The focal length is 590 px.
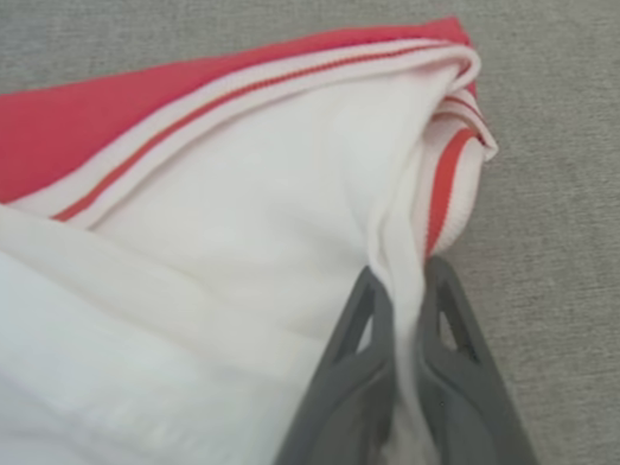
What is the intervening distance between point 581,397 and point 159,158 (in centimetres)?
12.3

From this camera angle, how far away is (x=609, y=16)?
193mm

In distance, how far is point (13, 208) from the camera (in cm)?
15.9

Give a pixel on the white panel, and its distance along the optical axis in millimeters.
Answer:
(82, 325), 127 millimeters

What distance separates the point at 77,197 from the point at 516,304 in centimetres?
11.4

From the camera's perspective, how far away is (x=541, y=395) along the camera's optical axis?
13.0 cm

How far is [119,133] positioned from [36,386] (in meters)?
0.074

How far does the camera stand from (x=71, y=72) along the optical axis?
194 millimetres

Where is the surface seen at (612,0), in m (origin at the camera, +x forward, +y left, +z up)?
(0.198, -0.110, 0.086)

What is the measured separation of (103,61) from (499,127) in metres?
0.124

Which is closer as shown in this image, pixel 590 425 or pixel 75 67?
pixel 590 425

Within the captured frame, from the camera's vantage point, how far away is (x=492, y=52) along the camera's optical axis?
0.185m

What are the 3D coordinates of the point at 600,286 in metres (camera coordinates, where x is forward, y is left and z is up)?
(0.142, -0.077, -0.014)

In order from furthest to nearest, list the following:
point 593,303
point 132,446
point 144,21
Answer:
point 144,21
point 593,303
point 132,446

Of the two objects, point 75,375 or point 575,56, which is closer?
point 75,375

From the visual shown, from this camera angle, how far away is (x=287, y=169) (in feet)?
0.480

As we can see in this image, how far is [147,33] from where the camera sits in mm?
200

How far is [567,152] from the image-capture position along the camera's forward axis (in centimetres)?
16.3
